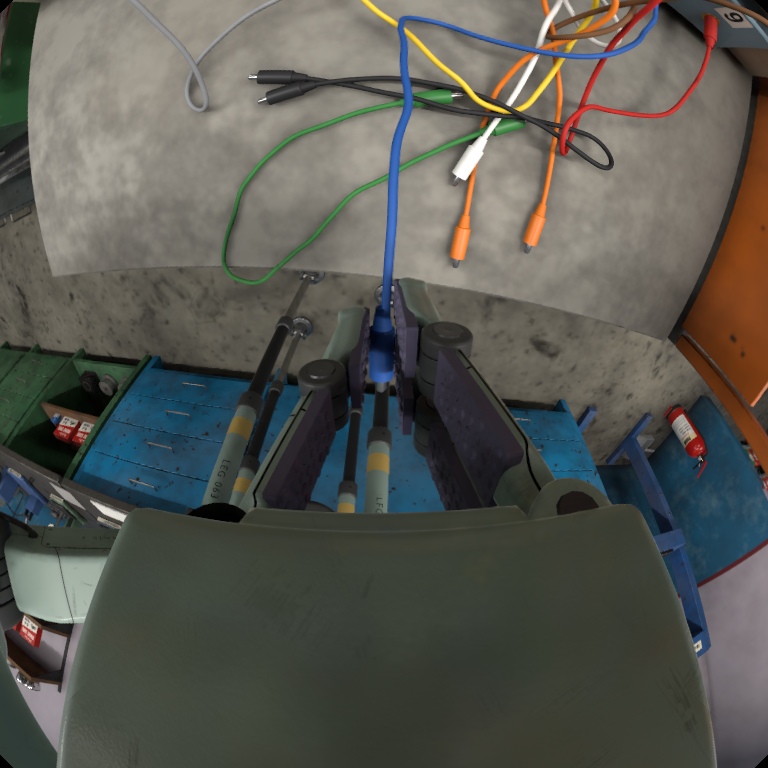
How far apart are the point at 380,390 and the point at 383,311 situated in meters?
0.043

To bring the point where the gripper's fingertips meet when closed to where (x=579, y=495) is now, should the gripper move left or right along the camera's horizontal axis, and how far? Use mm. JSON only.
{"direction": "right", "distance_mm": 32}

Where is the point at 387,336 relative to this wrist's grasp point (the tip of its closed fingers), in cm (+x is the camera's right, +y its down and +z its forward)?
(0.2, -0.4, 1.0)

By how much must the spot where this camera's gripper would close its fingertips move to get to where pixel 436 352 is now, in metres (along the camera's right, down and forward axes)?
(0.015, 0.008, -0.045)

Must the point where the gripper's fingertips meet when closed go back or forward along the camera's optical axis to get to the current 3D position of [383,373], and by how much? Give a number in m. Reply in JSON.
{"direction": "forward", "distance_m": 0.021}

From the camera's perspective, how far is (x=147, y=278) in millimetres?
1106

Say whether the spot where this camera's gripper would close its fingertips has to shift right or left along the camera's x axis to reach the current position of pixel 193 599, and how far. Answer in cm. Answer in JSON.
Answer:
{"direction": "left", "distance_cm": 2.2}

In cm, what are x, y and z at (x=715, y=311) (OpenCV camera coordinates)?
(37.1, -8.1, 21.6)

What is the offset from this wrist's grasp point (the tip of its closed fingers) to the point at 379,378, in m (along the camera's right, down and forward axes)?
(-0.001, 0.014, 0.023)

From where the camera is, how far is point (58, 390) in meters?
1.153

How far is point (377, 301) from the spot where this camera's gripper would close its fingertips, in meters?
1.101

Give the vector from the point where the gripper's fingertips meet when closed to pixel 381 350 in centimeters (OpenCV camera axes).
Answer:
(0.0, 0.2, 1.4)

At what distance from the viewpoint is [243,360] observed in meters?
1.415

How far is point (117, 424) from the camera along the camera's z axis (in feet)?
3.370

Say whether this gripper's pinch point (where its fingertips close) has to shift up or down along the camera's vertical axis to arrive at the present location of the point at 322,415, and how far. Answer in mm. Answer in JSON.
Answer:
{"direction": "down", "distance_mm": 25}

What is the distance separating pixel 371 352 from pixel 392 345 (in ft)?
0.033

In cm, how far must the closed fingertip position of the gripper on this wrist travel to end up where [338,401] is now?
4.2

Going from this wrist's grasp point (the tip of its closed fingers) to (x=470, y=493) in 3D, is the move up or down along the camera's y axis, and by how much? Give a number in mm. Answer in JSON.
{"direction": "down", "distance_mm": 44}

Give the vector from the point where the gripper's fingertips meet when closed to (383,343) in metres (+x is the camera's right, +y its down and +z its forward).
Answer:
(0.001, -0.001, 0.012)
